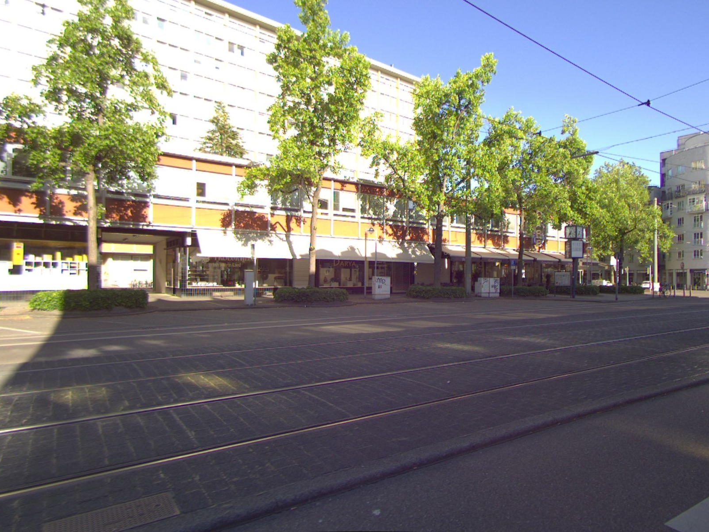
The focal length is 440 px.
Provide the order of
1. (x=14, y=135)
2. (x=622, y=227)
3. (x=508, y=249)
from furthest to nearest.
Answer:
(x=622, y=227) → (x=508, y=249) → (x=14, y=135)

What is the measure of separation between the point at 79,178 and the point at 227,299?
9.15 metres

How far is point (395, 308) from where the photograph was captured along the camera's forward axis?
823 inches

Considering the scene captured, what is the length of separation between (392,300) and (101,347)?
58.3ft

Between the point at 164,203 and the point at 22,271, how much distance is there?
733 centimetres

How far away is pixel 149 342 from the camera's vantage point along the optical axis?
31.8 feet

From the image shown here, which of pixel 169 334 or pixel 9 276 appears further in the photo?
pixel 9 276

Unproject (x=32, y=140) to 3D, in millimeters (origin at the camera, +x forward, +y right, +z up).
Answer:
(18411, -13235, 4959)

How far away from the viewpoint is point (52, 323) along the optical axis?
13.7 m

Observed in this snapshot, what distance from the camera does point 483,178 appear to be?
30596 mm

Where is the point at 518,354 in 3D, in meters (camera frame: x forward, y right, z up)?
(7.62, 2.91, -1.51)

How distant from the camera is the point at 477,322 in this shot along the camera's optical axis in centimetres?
1310

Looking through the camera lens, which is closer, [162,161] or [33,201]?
[33,201]

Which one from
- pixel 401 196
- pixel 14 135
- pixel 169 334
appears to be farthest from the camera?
pixel 401 196

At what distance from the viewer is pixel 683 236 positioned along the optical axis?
240 feet

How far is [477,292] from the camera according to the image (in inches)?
1274

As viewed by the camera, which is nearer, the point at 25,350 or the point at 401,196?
the point at 25,350

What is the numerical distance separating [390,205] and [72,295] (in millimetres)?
21757

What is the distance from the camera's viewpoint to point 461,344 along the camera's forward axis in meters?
8.52

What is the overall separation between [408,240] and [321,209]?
7946 mm

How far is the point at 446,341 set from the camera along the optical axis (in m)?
9.25

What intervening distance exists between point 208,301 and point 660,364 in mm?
19221

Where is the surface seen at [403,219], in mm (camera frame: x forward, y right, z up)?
(33664, 3849, 3447)
